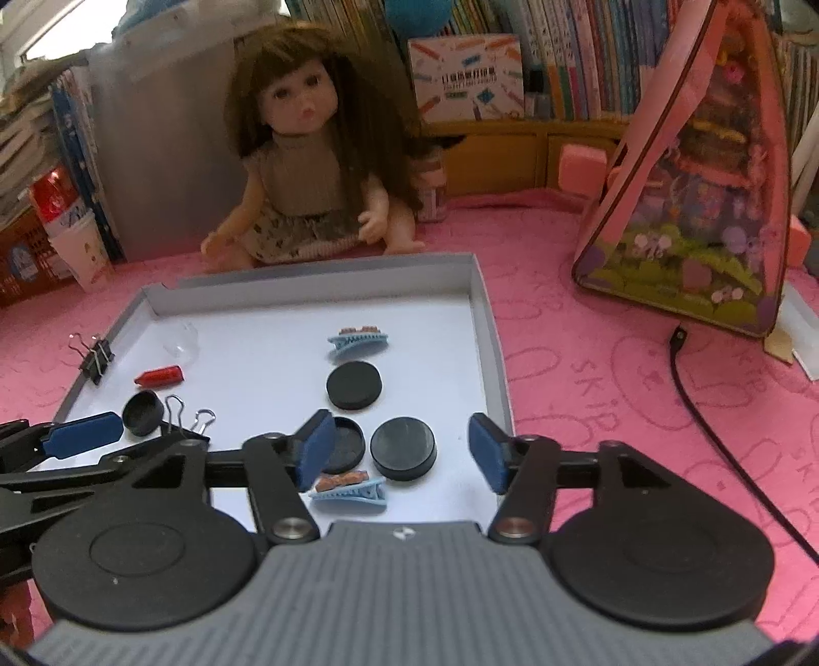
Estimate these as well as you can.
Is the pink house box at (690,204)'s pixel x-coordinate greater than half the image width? yes
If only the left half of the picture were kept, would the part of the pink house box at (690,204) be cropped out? yes
